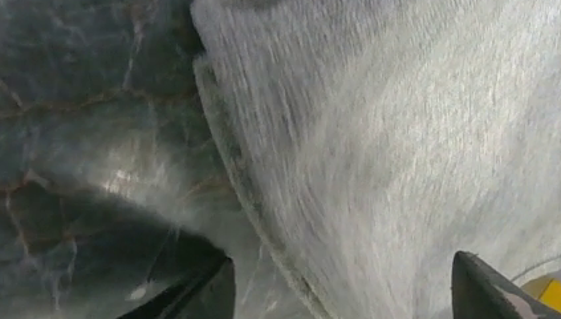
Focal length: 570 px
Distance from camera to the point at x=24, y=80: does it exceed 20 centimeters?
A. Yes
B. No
B
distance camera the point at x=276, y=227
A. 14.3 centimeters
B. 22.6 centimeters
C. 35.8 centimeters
A
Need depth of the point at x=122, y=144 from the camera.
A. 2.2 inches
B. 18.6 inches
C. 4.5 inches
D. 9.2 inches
C
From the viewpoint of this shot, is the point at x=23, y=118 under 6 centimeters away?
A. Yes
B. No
B
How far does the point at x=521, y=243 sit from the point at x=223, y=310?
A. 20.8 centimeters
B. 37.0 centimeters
A
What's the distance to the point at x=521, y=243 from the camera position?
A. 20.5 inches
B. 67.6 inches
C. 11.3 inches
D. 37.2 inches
C
